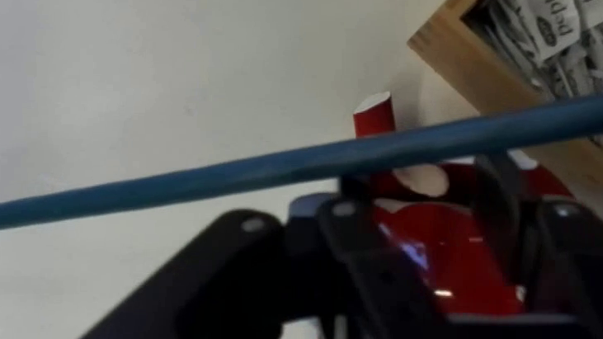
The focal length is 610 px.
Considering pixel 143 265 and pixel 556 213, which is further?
pixel 143 265

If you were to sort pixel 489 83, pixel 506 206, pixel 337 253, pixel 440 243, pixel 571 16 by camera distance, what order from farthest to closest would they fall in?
pixel 489 83 → pixel 571 16 → pixel 440 243 → pixel 506 206 → pixel 337 253

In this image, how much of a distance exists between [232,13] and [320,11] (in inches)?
1.59

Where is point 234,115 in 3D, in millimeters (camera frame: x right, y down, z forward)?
(-31, -25, 276)

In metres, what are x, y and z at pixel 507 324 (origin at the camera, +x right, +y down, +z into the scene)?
(0.033, 0.024, 0.098)

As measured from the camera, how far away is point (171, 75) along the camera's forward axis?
275 mm

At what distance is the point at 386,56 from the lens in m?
0.28

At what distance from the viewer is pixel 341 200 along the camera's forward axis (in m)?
0.13

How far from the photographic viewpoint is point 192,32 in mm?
274

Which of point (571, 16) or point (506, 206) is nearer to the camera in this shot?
point (506, 206)

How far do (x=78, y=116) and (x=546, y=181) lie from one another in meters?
0.20

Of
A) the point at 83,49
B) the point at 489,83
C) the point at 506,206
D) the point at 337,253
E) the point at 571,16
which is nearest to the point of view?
the point at 337,253

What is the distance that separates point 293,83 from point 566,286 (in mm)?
189

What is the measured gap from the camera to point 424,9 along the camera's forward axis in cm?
27.4

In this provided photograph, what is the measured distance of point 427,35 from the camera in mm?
241

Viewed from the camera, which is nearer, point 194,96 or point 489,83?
point 489,83

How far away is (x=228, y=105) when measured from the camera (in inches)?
10.86

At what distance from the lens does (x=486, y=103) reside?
258 millimetres

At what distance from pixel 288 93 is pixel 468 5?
93 mm

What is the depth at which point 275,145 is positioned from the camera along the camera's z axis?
0.28 meters

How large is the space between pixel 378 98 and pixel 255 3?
7.1 centimetres

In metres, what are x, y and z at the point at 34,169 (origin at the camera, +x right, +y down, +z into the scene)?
(-0.122, 0.000, 0.278)

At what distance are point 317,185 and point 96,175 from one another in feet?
0.33
